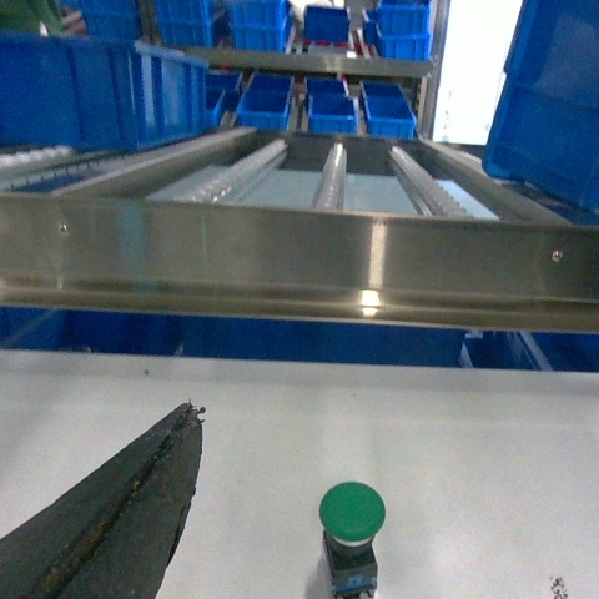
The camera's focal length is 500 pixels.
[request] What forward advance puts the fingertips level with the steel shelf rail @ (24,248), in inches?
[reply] Roughly 11.9 inches
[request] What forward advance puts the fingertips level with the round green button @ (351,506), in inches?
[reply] Roughly 4.4 inches
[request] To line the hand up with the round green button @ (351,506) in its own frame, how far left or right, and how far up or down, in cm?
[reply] Left by 1.7 centimetres, down by 16.8 centimetres
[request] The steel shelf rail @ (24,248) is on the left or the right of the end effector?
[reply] Left
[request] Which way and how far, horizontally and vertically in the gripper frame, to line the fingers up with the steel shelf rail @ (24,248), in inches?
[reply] Left by 11.7 inches, down by 3.7 inches
